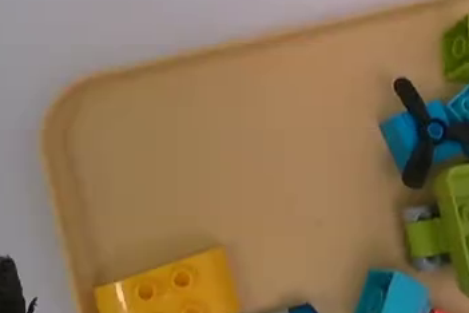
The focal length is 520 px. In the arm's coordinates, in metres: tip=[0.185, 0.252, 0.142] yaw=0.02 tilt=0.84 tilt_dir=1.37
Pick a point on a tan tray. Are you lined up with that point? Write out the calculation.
Tan tray: at (238, 142)
Spot straight below the gripper: (197, 284)
Offset right in the image ≈ 0.020 m
Offset up in the image ≈ 0.072 m
Image right, in the arm's axes = (cos(yaw), sin(yaw)) = (cos(0.02), sin(0.02)) = (1.000, 0.020)
Image up, in the arm's axes = (-sin(yaw), cos(yaw)) = (-0.020, 1.000)
Move = offset right · image right + offset up · image up = 0.020 · (1.000, 0.020) + 0.072 · (-0.020, 1.000) = (0.019, 0.072) m
Goal = tip + move = (0.185, 0.252) + (0.019, 0.072) = (0.204, 0.324) m
Length of the move = √(0.019² + 0.072²) = 0.074 m
Lined up (within 0.02 m)? 0.074 ≥ 0.02, so no
